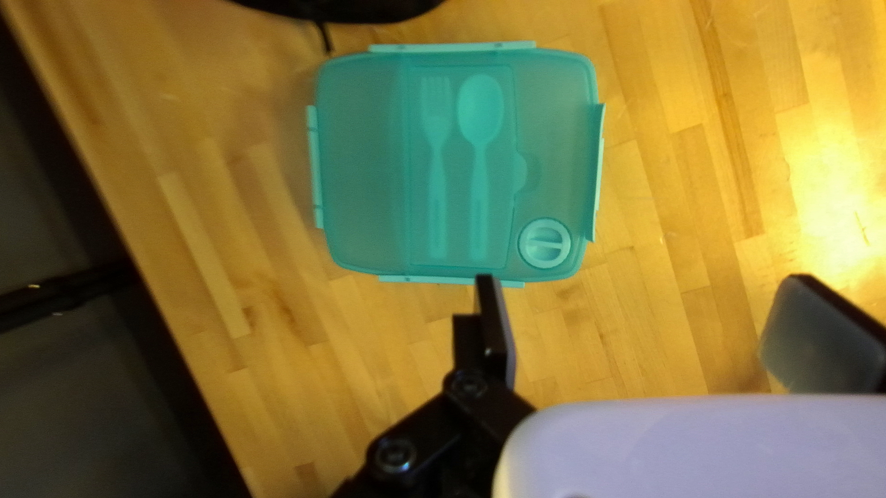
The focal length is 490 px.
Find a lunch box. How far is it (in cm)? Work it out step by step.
Location: (370, 166)
Edges: (311, 164), (601, 164)
Span in the image = 601 - 311 = 290 px
Actual span ≈ 24.5 cm
Depth = focal length · actual span / span in the image = 490 · 24.5 / 290 = 41.4 cm
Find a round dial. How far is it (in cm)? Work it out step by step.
Location: (544, 242)
Edges: (533, 266), (556, 220)
Span in the image = √((556 - 533)² + (266 - 220)²) = 51 px
Actual span ≈ 4.2 cm
Depth = focal length · actual span / span in the image = 490 · 4.2 / 51 = 40.4 cm
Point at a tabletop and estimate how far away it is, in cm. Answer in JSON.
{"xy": [277, 388], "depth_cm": 57.5}
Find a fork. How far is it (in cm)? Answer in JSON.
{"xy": [438, 166], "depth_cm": 40.0}
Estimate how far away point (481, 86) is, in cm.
38.1
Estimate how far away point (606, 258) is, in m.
0.473
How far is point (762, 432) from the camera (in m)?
0.074
